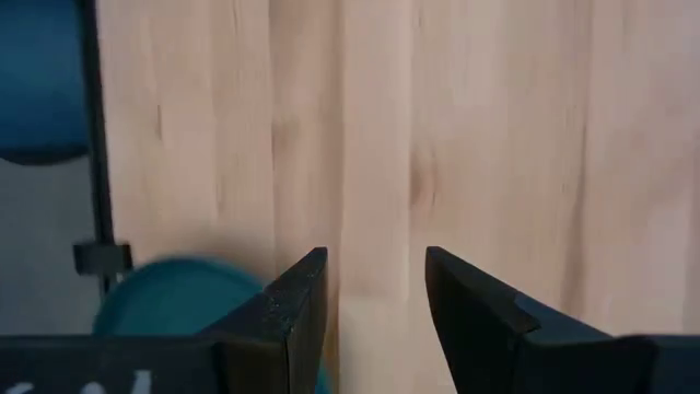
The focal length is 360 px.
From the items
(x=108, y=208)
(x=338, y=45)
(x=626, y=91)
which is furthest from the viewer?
(x=108, y=208)

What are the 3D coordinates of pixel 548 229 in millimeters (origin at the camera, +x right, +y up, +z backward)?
(108, -16, -192)

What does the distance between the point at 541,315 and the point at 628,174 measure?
0.160 meters

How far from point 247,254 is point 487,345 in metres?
0.207

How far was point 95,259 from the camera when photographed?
288 millimetres

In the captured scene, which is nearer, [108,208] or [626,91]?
[626,91]

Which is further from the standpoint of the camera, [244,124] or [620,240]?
[244,124]

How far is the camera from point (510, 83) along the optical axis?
0.630ft

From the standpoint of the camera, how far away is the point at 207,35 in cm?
24.5

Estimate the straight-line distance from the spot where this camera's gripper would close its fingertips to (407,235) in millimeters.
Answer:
109

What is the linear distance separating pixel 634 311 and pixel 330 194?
178 mm

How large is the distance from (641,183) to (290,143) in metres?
0.197

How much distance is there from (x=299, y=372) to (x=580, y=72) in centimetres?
19.9

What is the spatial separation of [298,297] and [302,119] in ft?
0.577

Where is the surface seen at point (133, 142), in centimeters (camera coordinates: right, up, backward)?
(-16.7, 4.4, -27.3)

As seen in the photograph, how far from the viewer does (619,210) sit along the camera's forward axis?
7.13 inches

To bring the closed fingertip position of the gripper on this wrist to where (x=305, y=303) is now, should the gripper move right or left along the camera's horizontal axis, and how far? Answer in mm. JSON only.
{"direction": "left", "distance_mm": 19}

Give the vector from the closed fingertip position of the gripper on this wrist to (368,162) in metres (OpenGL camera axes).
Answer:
(0.001, 0.041, -0.111)

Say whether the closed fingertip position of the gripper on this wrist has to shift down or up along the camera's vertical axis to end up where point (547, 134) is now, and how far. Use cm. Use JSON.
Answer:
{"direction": "up", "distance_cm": 5.3}

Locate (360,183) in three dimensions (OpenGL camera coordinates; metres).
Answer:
(0.007, 0.010, -0.222)

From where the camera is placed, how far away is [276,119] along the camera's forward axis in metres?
0.236

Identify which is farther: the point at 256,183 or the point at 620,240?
the point at 256,183

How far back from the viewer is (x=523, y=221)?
19.5cm

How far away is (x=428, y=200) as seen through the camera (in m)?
0.210

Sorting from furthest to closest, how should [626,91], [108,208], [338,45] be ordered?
[108,208] > [338,45] > [626,91]

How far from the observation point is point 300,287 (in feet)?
0.250

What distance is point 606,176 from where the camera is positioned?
0.597ft
